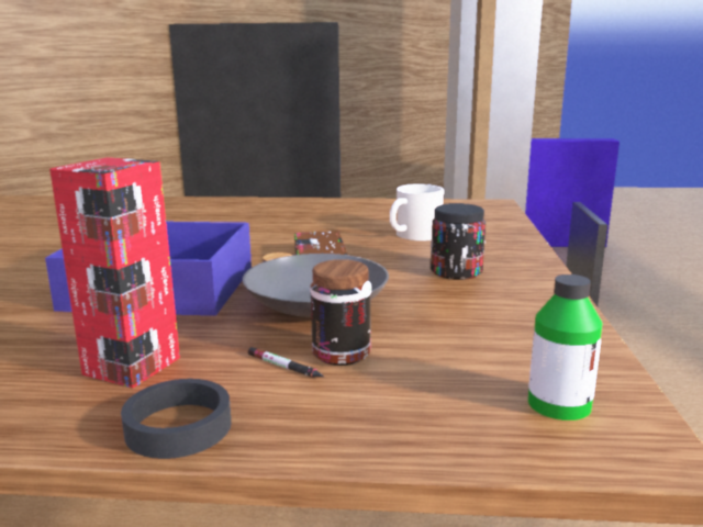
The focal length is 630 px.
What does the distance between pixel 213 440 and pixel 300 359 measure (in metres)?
0.17

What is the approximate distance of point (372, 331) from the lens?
762mm

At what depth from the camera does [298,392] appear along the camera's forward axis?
2.050 ft

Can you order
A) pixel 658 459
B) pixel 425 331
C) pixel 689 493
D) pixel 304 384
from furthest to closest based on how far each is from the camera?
pixel 425 331, pixel 304 384, pixel 658 459, pixel 689 493

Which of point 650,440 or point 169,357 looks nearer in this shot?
point 650,440

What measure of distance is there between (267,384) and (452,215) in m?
0.40

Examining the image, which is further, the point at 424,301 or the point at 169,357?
the point at 424,301

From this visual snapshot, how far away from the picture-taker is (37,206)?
1.41 meters

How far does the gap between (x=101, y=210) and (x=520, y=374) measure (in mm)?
442

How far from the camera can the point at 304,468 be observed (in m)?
0.51

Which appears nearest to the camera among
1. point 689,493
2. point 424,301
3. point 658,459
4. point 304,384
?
point 689,493

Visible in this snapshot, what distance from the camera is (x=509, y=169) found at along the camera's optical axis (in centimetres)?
255.7

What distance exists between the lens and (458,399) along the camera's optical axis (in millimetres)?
611

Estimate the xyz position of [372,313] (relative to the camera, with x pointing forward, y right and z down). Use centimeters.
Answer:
(81.4, 2.7, 6.4)

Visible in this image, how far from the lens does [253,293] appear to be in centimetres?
78.1

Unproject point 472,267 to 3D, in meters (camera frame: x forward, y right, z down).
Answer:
(0.924, 0.177, 0.006)

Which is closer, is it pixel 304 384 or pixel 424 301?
pixel 304 384

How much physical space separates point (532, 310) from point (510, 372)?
7.17 inches

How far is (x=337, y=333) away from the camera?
0.66 m

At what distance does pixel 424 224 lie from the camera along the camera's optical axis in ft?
3.68

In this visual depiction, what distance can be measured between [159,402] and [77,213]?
19.3cm

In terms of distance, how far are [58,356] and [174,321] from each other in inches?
5.65

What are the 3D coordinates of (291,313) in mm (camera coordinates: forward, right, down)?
(772, -73, 61)
